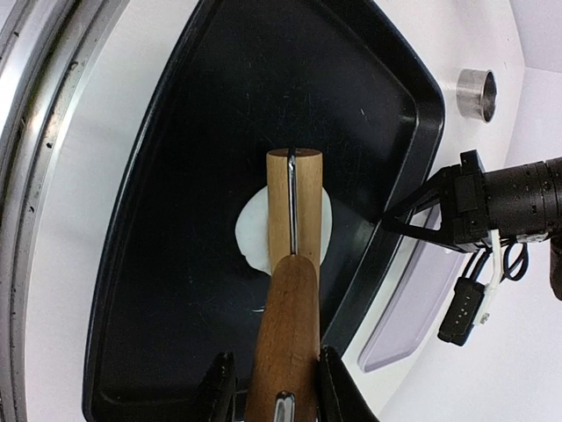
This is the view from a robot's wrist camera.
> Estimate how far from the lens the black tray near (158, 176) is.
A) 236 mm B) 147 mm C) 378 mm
B) 147 mm
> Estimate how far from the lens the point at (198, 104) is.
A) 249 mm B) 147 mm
B) 147 mm
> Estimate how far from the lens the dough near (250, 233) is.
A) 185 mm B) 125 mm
A) 185 mm
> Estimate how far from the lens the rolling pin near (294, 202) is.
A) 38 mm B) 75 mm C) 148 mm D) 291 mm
C) 148 mm
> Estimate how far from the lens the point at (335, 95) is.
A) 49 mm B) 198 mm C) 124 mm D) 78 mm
B) 198 mm
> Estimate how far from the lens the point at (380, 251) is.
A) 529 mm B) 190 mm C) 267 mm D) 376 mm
C) 267 mm
